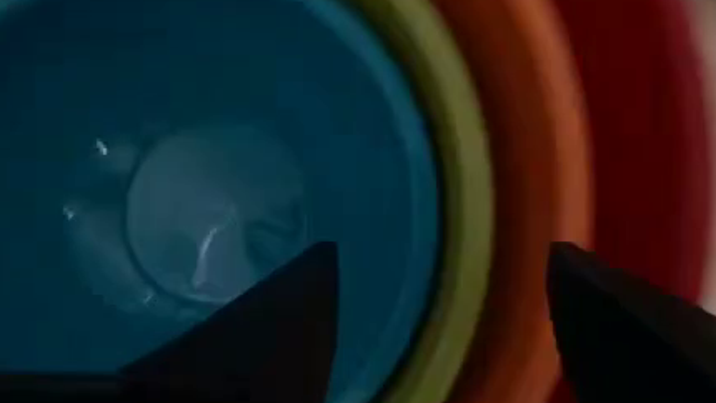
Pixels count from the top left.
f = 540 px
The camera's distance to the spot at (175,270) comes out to 0.194 m.
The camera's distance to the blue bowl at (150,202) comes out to 0.197 m.
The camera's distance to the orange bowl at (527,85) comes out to 0.129 m.
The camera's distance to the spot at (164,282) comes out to 0.194 m.
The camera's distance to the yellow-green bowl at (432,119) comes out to 0.143 m.
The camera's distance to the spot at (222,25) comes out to 0.170 m.
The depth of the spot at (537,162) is 0.129 m.
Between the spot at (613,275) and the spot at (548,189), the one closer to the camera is the spot at (613,275).
